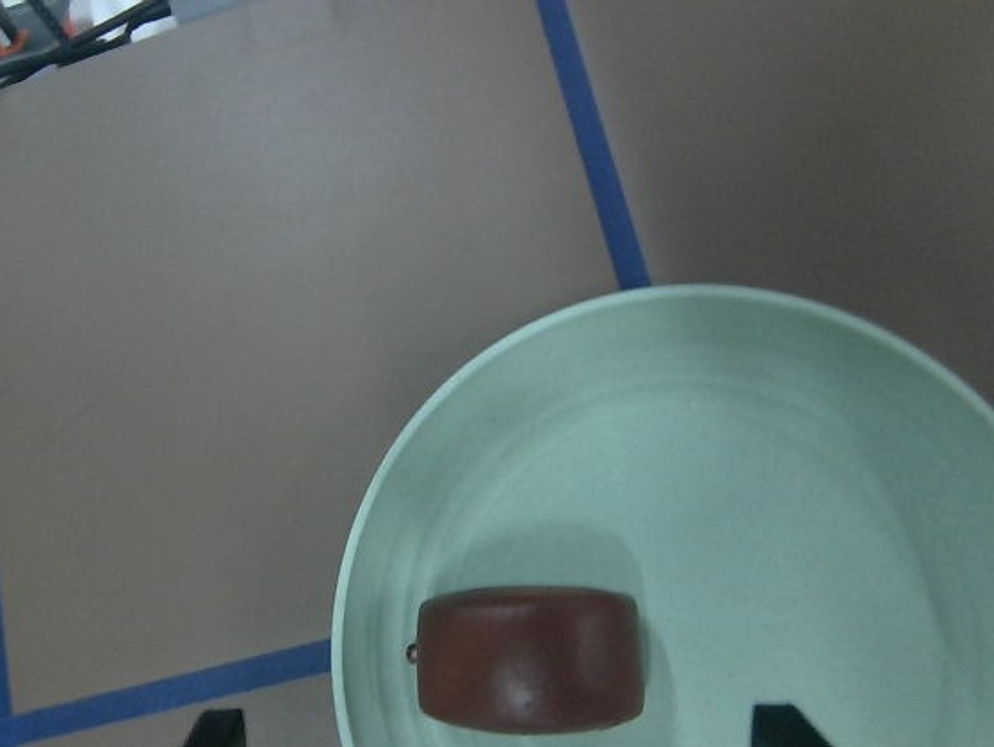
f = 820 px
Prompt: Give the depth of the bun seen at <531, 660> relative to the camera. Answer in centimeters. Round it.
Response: Around 21 centimeters.

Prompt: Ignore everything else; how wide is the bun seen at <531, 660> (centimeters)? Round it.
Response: Around 4 centimeters.

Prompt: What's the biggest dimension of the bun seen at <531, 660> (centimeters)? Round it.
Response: Around 6 centimeters.

